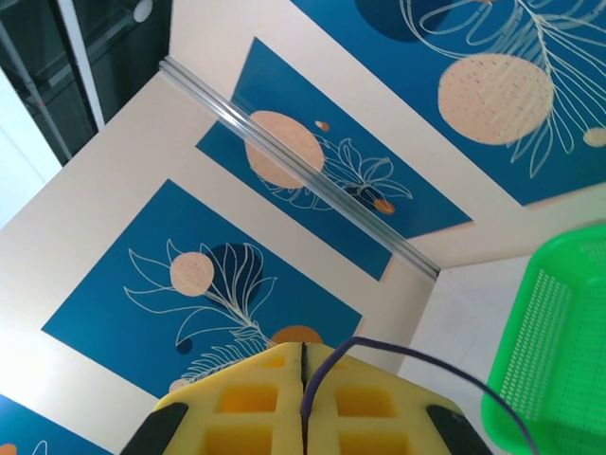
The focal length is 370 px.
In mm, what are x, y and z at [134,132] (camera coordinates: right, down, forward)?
(-398, -228, 886)

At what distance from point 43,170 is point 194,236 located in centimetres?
270.1

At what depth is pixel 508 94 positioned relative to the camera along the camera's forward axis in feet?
1.84

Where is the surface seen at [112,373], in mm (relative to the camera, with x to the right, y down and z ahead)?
(-394, 305, 769)

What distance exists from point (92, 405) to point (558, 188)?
38.55 inches

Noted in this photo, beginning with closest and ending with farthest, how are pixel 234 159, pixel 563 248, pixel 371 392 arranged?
pixel 371 392, pixel 563 248, pixel 234 159

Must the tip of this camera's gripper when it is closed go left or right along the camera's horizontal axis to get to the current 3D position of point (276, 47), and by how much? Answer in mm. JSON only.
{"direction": "left", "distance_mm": 51}

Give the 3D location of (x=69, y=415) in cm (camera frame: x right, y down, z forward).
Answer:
(-45.7, 37.1, 72.8)

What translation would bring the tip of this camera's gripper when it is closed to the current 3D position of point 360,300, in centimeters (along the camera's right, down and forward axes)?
(15.9, 16.6, 91.9)

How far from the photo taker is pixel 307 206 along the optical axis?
1.02 metres

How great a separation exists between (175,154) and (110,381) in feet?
1.74

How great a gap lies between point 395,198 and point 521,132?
0.36 meters

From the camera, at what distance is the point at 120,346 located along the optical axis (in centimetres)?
78.5

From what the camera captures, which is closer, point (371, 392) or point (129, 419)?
point (371, 392)

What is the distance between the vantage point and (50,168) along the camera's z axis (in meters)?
2.96

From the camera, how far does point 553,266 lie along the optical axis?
0.65 meters

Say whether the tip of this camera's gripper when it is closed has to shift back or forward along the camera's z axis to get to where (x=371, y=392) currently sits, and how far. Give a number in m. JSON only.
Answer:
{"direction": "back", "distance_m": 0.022}

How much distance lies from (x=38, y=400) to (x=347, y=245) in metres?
0.77

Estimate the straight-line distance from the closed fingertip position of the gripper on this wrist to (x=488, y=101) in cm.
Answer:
62.1

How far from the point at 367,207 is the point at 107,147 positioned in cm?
67.0

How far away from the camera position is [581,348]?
589 millimetres

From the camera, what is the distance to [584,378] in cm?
56.0

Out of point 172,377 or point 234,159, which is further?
point 234,159

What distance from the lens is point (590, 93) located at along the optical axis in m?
0.50

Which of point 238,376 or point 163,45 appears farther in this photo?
point 163,45

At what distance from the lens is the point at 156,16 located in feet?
11.98

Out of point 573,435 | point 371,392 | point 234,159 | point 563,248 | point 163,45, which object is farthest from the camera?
point 163,45
